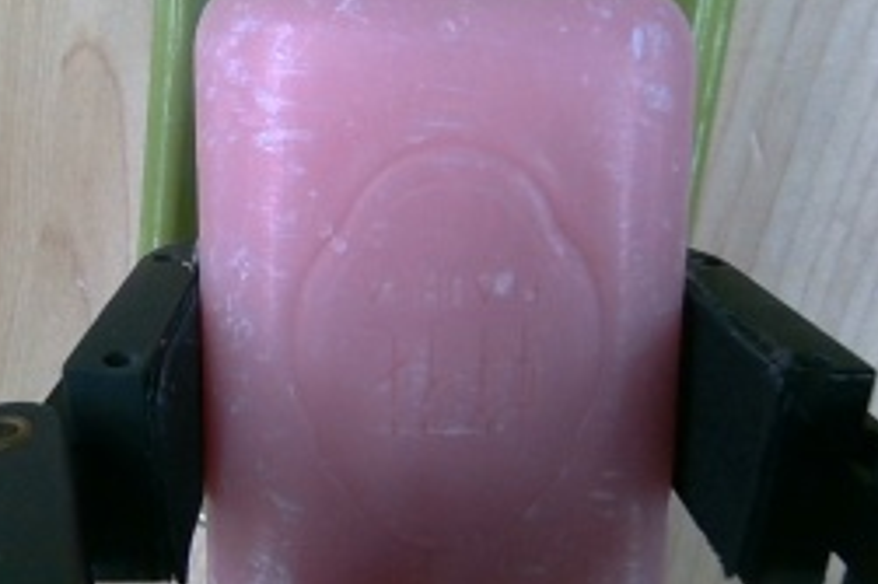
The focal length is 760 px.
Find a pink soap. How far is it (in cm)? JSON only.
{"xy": [445, 117], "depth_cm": 7.0}
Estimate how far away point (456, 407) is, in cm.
7.4
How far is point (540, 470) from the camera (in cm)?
7.5
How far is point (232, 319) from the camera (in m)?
0.077
